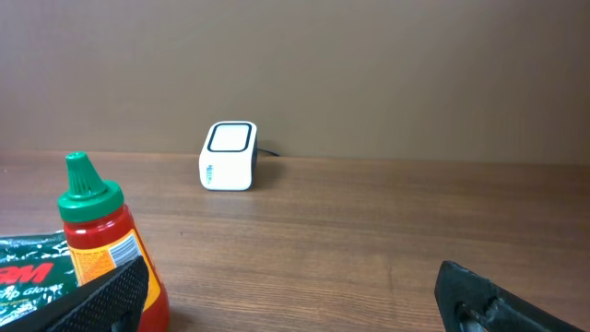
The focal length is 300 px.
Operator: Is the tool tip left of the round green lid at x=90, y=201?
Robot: No
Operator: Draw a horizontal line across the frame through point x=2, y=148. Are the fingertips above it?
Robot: No
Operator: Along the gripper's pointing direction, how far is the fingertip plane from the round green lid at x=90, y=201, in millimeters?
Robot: 104 millimeters
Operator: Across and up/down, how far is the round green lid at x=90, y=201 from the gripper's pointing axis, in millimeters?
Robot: 140 millimeters to the left and 37 millimeters down
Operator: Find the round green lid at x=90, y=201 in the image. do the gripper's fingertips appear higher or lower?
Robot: Lower
